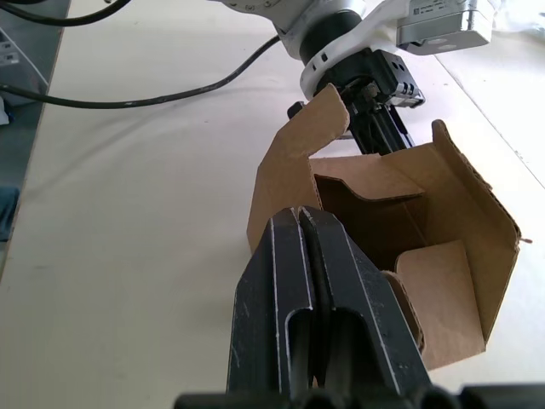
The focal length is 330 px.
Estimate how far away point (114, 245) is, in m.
0.18
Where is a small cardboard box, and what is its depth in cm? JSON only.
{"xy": [424, 216], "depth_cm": 14.1}
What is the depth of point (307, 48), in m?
0.20
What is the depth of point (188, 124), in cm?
24.4
